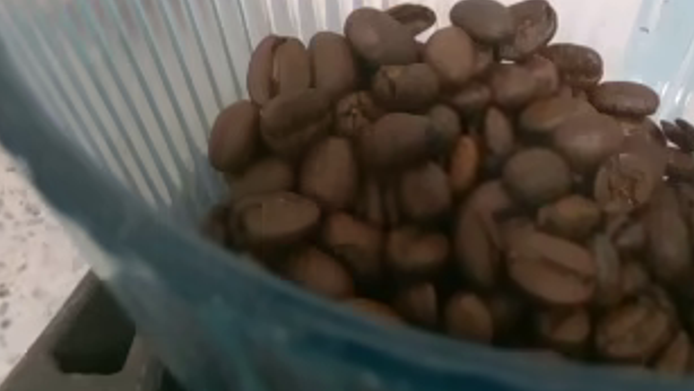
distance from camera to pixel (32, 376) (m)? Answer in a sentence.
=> Pixel (32, 376) sits 0.080 m from the camera.
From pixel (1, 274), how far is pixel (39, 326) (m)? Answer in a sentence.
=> The vector from pixel (1, 274) to pixel (39, 326) has a length of 0.018 m.
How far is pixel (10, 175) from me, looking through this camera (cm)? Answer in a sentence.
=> Relative to the camera, pixel (10, 175) sits at a depth of 22.8 cm.
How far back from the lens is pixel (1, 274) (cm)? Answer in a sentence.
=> In this image, the depth of pixel (1, 274) is roughly 21.7 cm.
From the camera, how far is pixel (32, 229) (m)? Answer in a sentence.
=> The camera is separated from pixel (32, 229) by 0.225 m.
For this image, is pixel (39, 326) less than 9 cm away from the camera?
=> Nope
